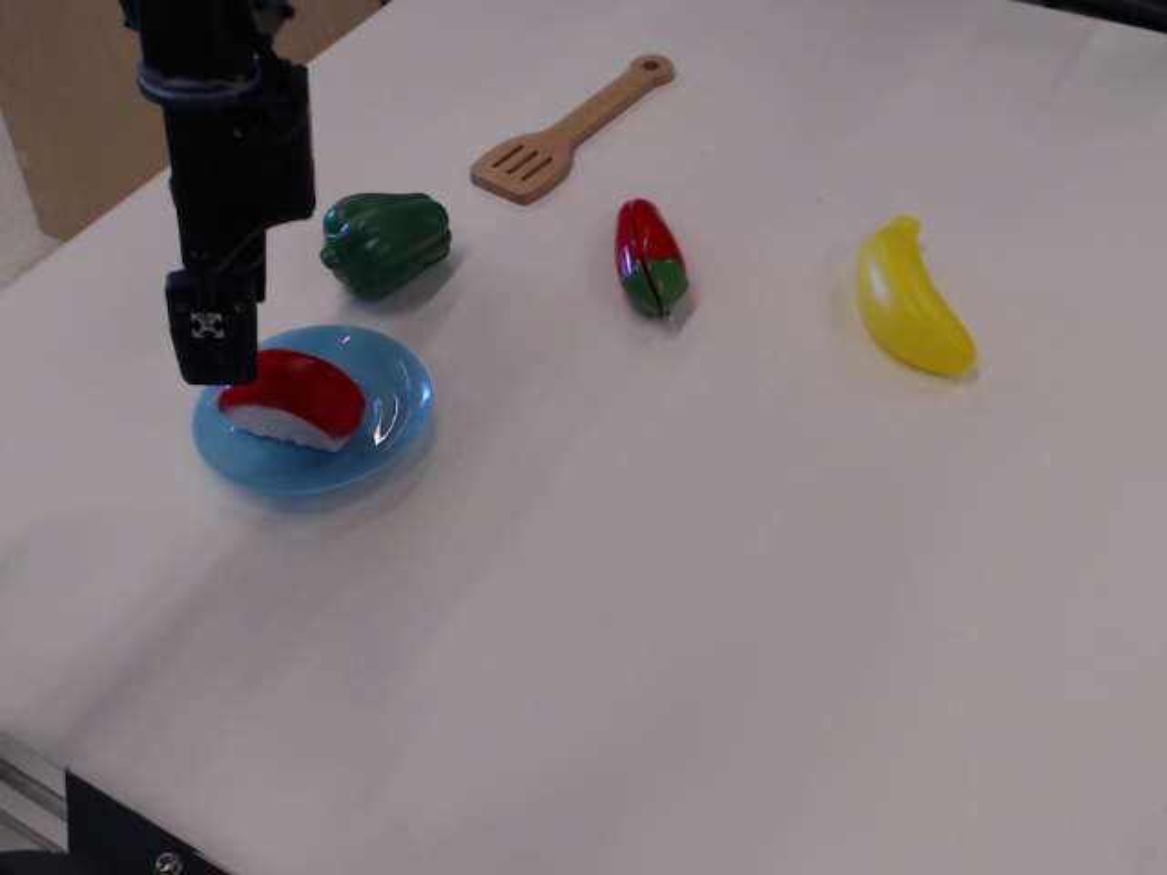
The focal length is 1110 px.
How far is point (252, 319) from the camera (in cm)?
39.2
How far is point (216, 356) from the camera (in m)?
0.411
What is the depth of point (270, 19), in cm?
36.4
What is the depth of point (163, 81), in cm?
35.8
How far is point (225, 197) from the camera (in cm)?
38.7
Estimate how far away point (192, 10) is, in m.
0.342
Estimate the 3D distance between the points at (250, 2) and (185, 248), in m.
0.082
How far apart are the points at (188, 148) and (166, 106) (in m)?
0.018
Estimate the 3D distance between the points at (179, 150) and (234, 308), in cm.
5.5
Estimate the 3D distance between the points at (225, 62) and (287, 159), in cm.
3.8
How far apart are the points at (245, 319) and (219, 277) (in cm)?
1.8
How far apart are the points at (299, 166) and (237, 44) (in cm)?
4.3
